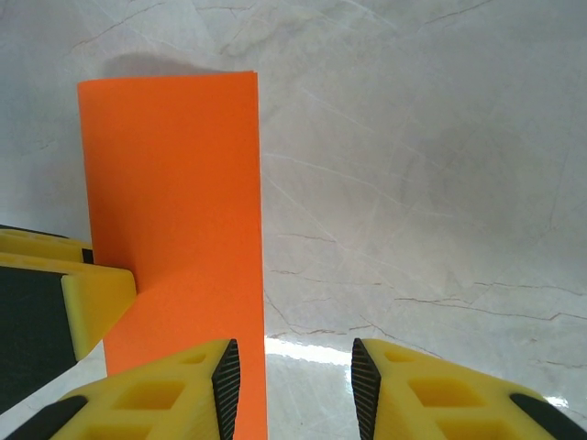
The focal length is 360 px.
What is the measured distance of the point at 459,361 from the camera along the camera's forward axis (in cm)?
13.0

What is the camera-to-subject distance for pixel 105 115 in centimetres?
16.8

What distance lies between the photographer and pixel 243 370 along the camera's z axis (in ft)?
0.566

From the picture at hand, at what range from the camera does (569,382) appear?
117 millimetres

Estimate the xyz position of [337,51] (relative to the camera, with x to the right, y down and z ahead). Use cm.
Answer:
(1.8, -6.3, 13.2)

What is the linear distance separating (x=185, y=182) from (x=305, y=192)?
56 millimetres

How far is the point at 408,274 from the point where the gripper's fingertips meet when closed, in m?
0.061

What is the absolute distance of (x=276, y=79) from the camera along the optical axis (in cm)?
14.4

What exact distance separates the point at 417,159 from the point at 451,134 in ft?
0.044

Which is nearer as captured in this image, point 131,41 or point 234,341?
point 234,341

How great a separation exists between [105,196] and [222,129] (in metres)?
0.067

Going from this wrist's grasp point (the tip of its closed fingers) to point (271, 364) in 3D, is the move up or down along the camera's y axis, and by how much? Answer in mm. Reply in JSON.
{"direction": "down", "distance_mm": 31}

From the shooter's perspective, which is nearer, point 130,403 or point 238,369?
point 130,403

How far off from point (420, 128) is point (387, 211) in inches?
1.23

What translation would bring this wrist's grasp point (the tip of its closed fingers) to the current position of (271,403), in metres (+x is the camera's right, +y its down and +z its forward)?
(-0.010, 0.051, 0.077)

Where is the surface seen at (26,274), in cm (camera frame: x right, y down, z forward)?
(-9.3, 1.9, 12.6)

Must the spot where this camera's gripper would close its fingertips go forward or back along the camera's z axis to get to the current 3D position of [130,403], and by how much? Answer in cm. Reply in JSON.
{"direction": "back", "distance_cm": 2.6}

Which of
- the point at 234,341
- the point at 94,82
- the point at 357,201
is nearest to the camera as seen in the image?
the point at 234,341

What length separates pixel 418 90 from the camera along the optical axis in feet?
0.403

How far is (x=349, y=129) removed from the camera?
0.442 feet

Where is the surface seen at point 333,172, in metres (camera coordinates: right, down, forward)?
(0.017, -0.019, 0.140)

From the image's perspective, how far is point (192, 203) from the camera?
0.163m

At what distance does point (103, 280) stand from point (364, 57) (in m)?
0.136

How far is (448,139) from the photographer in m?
0.121

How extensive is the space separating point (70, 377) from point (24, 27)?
21.5cm

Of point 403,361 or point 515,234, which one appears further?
point 515,234

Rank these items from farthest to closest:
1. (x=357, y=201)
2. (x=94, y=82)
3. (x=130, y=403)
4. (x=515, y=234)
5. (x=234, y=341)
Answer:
(x=94, y=82) → (x=357, y=201) → (x=515, y=234) → (x=234, y=341) → (x=130, y=403)
